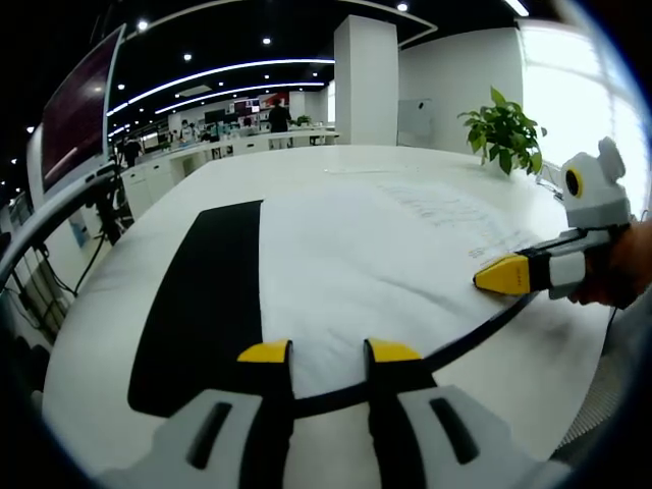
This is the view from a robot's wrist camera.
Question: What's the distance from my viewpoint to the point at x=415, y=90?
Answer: 259.6 centimeters

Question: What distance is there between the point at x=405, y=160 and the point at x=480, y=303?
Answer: 65.9 centimeters

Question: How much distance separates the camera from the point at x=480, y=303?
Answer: 13.1 centimeters

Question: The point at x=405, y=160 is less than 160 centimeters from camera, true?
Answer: yes

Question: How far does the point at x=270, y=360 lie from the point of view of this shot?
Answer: 8.3 centimeters

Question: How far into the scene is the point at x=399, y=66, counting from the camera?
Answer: 272.6 centimeters

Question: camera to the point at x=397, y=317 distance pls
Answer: 13.3 centimeters

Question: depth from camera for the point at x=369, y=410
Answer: 8.6 centimeters

